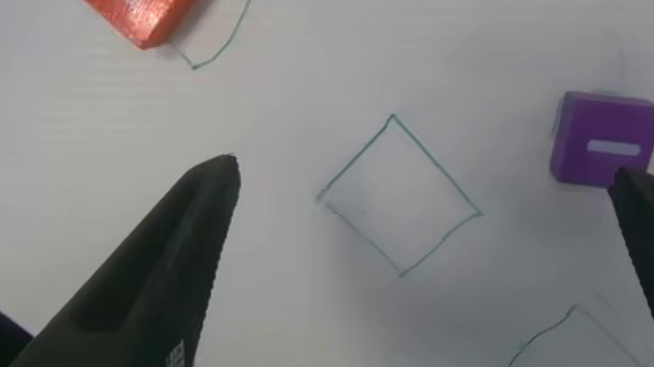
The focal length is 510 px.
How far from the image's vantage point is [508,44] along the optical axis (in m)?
0.172

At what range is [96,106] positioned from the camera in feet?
0.688

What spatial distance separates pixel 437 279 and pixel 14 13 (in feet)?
0.624

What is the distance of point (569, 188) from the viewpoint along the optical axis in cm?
18.6

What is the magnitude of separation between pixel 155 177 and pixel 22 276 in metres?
0.088

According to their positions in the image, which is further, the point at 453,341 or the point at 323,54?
the point at 453,341

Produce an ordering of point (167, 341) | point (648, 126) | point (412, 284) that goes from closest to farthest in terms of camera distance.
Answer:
point (167, 341), point (648, 126), point (412, 284)

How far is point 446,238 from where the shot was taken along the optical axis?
20.2cm

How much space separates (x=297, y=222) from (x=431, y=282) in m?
0.061

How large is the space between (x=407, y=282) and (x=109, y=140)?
5.25 inches

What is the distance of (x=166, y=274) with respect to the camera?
8.9 centimetres

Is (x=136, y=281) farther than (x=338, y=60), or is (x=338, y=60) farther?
(x=338, y=60)

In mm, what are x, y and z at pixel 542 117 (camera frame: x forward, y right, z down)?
(179, 78, -24)

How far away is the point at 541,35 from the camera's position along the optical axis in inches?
6.67

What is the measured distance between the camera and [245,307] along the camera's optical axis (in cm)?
23.2

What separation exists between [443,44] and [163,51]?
10.2cm

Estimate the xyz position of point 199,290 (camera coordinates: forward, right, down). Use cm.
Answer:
(10.2, -2.4, 2.1)

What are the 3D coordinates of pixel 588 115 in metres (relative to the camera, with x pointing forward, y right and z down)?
(0.161, 0.087, -0.022)

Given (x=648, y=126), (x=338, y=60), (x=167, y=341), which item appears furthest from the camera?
(x=338, y=60)

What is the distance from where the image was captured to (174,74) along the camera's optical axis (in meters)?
0.199

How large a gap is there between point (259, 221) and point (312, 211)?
0.023m

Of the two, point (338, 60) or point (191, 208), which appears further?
point (338, 60)

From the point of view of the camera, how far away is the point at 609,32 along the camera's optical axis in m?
0.165
